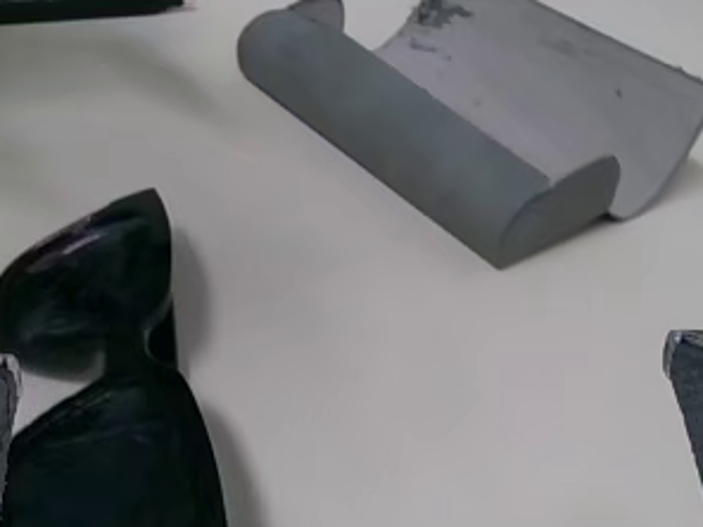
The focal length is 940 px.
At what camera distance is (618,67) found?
0.38 metres

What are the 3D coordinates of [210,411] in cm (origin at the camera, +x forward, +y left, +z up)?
(23.8, 3.6, -3.8)

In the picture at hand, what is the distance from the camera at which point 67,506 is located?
0.19m

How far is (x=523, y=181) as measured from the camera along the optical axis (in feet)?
1.01

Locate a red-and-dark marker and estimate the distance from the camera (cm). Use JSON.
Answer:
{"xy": [27, 5], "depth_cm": 40.5}

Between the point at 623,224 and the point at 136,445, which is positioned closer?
the point at 136,445

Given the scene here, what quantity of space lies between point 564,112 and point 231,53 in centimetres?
14.3

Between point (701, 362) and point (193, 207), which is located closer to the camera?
point (701, 362)

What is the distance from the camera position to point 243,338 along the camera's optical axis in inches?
10.39

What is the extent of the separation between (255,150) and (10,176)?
0.09 m

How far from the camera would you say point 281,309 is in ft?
0.91

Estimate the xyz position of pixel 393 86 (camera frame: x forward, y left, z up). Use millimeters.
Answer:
(340, -14, 62)

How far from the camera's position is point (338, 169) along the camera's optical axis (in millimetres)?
350

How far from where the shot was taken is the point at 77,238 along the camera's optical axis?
0.843 feet

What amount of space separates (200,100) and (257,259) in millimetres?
107

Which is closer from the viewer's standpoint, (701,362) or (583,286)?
(701,362)

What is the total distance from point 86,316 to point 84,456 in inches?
1.78

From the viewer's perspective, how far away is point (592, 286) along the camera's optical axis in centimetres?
31.4
